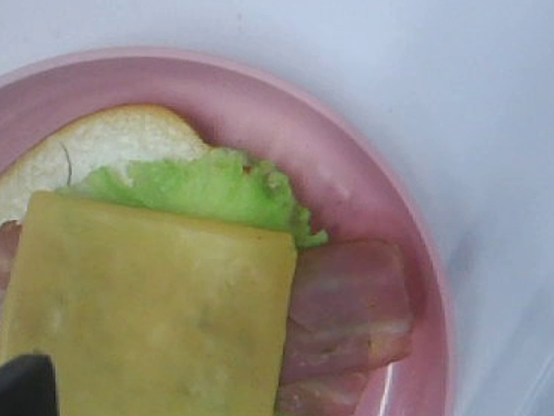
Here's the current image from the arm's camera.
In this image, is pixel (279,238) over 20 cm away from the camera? Yes
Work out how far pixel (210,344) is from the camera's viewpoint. 24.3 cm
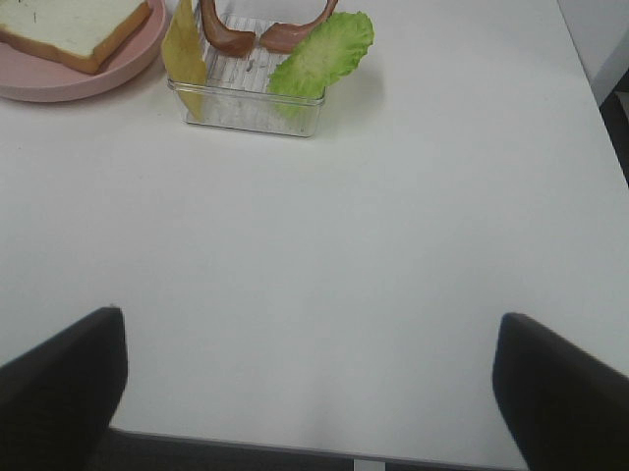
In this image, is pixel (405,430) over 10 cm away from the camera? Yes
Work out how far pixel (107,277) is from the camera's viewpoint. 35.1 cm
